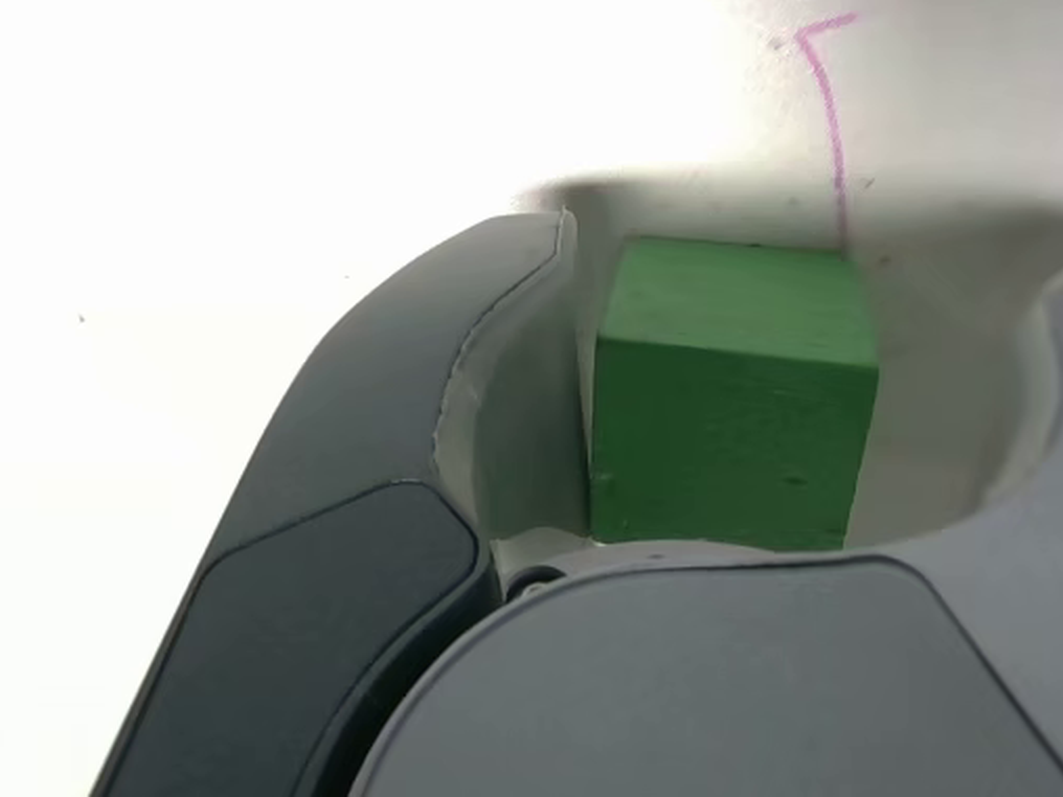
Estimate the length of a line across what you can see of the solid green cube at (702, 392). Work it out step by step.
True size ~ 3.9 cm
Opposite edges: (596, 388), (874, 401)
Size in pixels = sqrt((874 - 596)**2 + (401 - 388)**2) = 278 px
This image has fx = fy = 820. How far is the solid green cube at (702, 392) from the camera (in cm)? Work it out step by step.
Depth = focal length * true size / size in pixels = 820 * 3.9 / 278 = 11.5 cm
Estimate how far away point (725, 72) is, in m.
0.14
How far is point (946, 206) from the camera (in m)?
0.14
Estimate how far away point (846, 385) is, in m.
0.11
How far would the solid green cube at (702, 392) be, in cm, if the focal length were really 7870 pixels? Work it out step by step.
Depth = focal length * true size / size in pixels = 7870 * 3.9 / 278 = 110.4 cm
